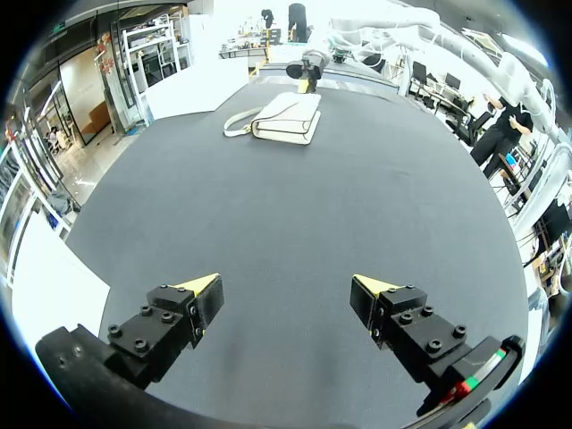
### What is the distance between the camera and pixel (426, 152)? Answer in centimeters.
roughly 43.6 centimeters

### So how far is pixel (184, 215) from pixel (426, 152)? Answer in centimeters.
roughly 64.8 centimeters

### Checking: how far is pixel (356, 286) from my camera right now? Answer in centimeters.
roughly 10.1 centimeters

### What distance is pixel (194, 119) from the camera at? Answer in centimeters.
roughly 53.6 centimeters

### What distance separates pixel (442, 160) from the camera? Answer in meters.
roughly 0.420 meters

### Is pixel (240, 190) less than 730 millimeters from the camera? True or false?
true

